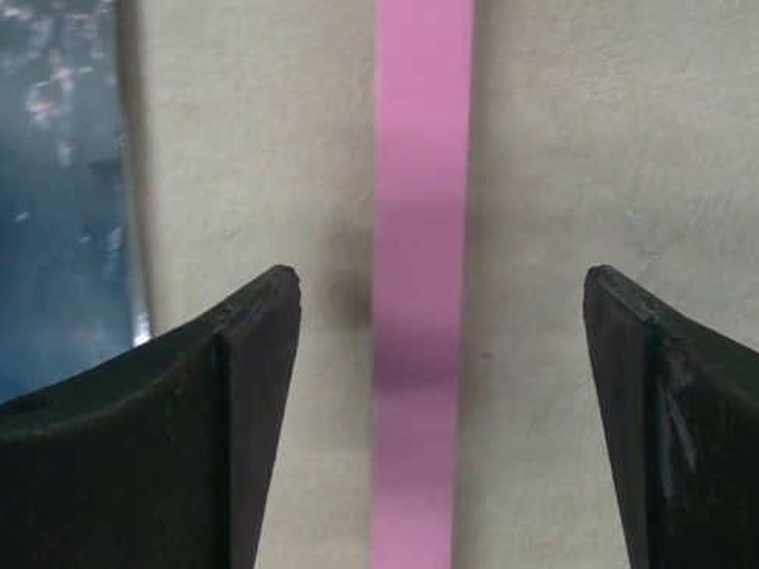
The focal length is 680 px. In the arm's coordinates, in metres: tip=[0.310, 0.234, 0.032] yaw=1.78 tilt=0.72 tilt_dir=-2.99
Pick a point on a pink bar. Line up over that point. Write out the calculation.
Pink bar: pixel (410, 354)
Going straight down, the gripper lands at: (441, 279)
Gap right in the picture: about -0.007 m
Gap up in the picture: about -0.019 m
Picture right, in the arm's axes = (cos(yaw), sin(yaw)) = (cos(1.78), sin(1.78)) = (-0.208, 0.978)
Picture up, in the arm's axes = (-sin(yaw), cos(yaw)) = (-0.978, -0.208)
Move = gap right * picture right + gap up * picture up = -0.007 * (-0.208, 0.978) + (-0.019) * (-0.978, -0.208) = (0.020, -0.003) m
Target = tip + move = (0.310, 0.234) + (0.020, -0.003) = (0.330, 0.231) m
Length of the move = sqrt(0.020^2 + (-0.003)^2) = 0.02022 m
Lined up before moving (within 0.02 m)? 0.02022 >= 0.02, so no
